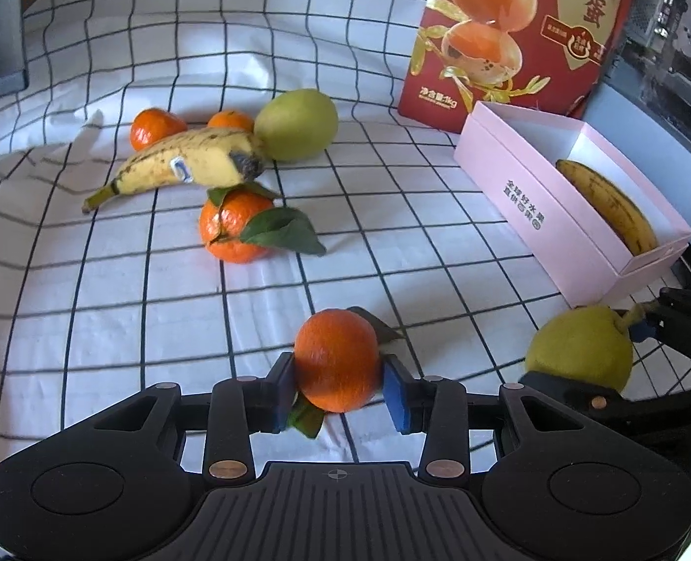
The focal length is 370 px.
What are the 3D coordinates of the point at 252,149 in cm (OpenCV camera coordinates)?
(-4.2, -6.0, 15.7)

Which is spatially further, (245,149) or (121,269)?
(121,269)

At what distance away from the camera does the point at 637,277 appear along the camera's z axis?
22.4 cm

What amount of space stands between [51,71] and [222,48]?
183 mm

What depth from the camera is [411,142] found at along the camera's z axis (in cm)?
34.3

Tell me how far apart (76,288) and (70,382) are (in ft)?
0.205

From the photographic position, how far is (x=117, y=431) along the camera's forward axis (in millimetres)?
64

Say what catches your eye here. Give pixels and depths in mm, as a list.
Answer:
- tall red egg package [523,28]: 272 mm
- box [523,194]: 262 mm
- leafy orange mandarin [336,360]: 128 mm
- banana [181,165]: 198 mm
- green pear [296,124]: 251 mm

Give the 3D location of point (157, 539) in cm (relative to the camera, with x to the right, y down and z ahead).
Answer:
(-2.8, 4.0, 4.0)

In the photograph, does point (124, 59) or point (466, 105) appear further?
point (466, 105)

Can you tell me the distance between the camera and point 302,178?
0.275 meters

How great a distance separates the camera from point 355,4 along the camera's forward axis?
1.050 ft

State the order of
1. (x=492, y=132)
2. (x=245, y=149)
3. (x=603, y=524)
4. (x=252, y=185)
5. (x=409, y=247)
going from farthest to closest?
(x=492, y=132)
(x=409, y=247)
(x=252, y=185)
(x=245, y=149)
(x=603, y=524)

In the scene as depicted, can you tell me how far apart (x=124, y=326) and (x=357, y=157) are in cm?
22.9

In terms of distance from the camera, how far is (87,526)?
0.124 feet

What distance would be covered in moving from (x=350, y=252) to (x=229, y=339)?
0.312ft

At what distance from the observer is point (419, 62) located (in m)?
0.329

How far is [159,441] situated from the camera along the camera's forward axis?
65 mm
